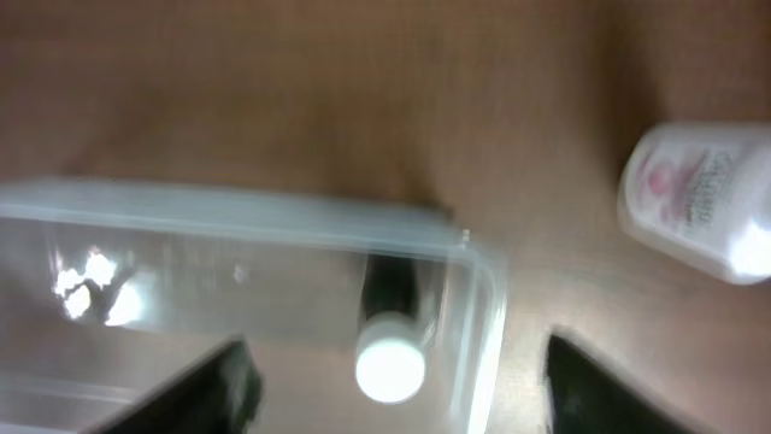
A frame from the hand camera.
> If this photo were printed across a two-page spread, which page would the white squeeze bottle at column 694, row 194 be on, left or right?
Right
> Which side border of the image, right or left, has more space between it and the white squeeze bottle at column 694, row 194?
Left
